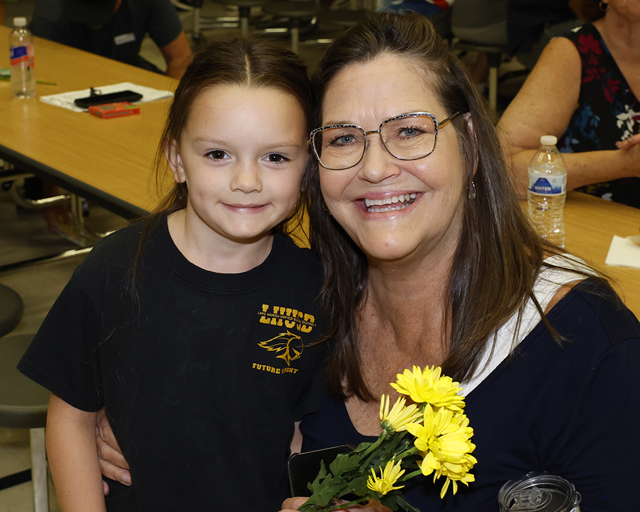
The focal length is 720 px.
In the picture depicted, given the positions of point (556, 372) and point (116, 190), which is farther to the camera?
point (116, 190)

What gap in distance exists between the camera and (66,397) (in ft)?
4.75

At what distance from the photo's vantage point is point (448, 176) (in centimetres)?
136

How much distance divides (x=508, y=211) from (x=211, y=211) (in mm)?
581

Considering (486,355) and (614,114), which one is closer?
(486,355)

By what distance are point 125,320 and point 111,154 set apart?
4.61 feet

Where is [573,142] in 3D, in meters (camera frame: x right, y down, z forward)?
(0.98, -0.44, 2.80)

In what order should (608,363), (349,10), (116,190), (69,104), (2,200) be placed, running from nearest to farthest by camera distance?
1. (608,363)
2. (116,190)
3. (69,104)
4. (2,200)
5. (349,10)

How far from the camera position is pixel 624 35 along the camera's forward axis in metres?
2.55

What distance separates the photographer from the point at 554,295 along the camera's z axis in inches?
51.4

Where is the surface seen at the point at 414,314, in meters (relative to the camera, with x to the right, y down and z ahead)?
(0.19, 0.12, 1.50)

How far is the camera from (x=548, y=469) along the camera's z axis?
1310 mm

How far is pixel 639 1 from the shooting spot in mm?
2414

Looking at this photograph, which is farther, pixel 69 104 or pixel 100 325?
pixel 69 104

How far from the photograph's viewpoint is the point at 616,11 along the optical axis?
2.53 metres

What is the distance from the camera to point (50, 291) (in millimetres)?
3830

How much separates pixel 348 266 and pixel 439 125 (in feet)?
1.31

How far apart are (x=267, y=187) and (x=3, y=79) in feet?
9.04

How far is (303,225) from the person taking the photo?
2.19m

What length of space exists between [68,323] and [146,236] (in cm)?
24

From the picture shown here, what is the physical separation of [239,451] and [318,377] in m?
0.23

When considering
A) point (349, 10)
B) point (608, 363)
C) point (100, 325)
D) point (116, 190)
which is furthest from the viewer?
point (349, 10)

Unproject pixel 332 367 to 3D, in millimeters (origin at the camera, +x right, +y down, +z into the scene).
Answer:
(27, 237, 1537)
